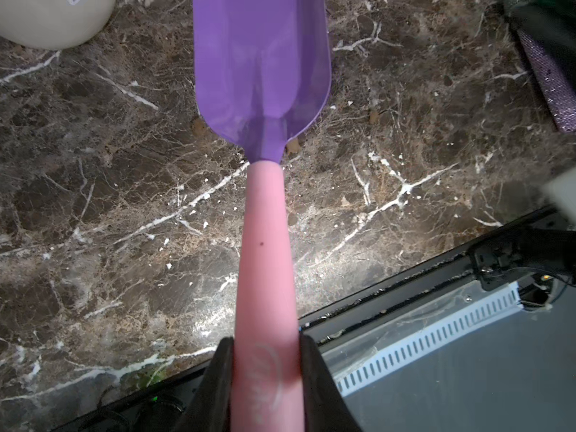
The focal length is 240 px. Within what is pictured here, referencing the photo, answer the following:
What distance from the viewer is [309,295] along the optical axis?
0.361m

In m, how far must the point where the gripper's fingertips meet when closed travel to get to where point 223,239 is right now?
0.244

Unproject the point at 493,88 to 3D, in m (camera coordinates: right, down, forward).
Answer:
(0.339, -0.200, 0.440)

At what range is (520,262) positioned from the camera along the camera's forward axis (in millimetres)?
439

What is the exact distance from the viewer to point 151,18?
29.5 centimetres

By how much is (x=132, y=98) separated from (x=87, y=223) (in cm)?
16.1

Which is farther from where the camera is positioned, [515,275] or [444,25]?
[515,275]

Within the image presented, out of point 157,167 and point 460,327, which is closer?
point 157,167

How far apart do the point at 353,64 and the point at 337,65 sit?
2.6 centimetres

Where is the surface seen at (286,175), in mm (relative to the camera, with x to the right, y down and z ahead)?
(-4, -55, 349)

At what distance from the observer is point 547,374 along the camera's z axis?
0.474 m

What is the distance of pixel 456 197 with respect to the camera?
42.4cm

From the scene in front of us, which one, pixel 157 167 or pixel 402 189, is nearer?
pixel 157 167

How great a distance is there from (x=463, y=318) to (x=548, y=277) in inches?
6.52

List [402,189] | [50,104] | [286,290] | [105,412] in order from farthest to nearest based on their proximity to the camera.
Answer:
[402,189] > [105,412] > [50,104] > [286,290]

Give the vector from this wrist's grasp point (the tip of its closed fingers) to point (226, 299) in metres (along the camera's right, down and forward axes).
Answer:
(-0.075, 0.060, 0.233)

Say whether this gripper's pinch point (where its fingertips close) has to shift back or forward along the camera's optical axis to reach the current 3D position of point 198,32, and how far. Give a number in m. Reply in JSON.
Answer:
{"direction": "forward", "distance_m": 0.024}

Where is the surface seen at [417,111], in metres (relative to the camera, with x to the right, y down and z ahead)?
(0.201, -0.155, 0.403)

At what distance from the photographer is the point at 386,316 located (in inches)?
15.49

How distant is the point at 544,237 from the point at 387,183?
253 millimetres

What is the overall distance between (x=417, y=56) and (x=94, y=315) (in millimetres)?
582

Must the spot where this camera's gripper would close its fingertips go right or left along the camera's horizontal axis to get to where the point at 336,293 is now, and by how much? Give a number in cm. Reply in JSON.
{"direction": "right", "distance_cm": 8.0}

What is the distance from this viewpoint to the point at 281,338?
0.263 ft

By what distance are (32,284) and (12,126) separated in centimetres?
18.3

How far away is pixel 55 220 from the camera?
27.0cm

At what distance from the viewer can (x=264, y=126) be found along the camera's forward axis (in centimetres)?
12.0

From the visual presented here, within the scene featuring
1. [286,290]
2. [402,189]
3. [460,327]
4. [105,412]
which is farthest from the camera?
[460,327]
